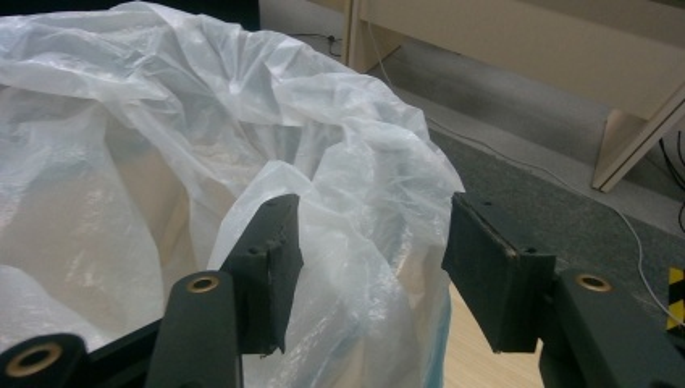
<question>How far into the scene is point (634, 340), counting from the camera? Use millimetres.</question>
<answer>About 53 millimetres.</answer>
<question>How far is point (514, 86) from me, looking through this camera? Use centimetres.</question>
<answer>185.5 centimetres, roughly.</answer>
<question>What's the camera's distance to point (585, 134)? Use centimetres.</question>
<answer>That's 162.5 centimetres.</answer>
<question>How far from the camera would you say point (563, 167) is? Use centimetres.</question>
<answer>146.8 centimetres.</answer>
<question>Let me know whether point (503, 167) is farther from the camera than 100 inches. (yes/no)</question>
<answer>no</answer>
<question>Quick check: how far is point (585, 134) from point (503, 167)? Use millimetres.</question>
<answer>539 millimetres or so.</answer>
